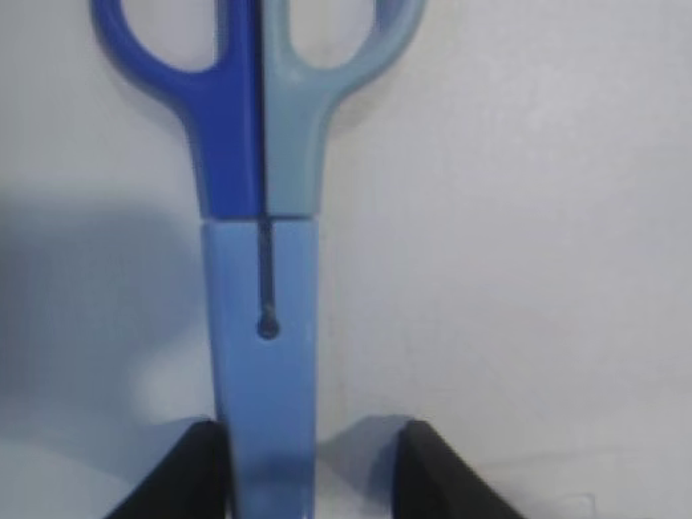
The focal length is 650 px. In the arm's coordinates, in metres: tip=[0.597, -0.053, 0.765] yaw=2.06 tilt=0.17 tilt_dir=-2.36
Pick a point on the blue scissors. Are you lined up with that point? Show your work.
Blue scissors: at (254, 112)
Where the gripper would land: (310, 468)
Offset right in the image ≈ -0.010 m
Offset up in the image ≈ 0.063 m
Image right, in the arm's axes = (cos(yaw), sin(yaw)) = (cos(2.06), sin(2.06)) = (-0.470, 0.883)
Image up, in the arm's axes = (-sin(yaw), cos(yaw)) = (-0.883, -0.470)
Move = offset right × image right + offset up × image up = -0.010 × (-0.470, 0.883) + 0.063 × (-0.883, -0.470) = (-0.051, -0.038) m
Goal = tip + move = (0.597, -0.053) + (-0.051, -0.038) = (0.546, -0.091) m
Distance to move = √((-0.051)² + (-0.038)²) = 0.064 m
Lined up (within 0.02 m)? 0.064 ≥ 0.02, so no
